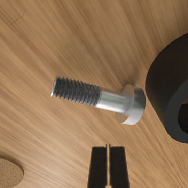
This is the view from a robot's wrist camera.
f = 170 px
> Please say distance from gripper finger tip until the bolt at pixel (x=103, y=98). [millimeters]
57 millimetres
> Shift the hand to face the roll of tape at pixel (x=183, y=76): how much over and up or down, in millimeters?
54 millimetres right, 31 millimetres up
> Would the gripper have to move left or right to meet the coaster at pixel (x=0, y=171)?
Left
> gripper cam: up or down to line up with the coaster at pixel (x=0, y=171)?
Down
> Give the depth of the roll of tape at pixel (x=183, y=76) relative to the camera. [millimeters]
119 millimetres
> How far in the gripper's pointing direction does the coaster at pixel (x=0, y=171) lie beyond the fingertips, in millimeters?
87 millimetres
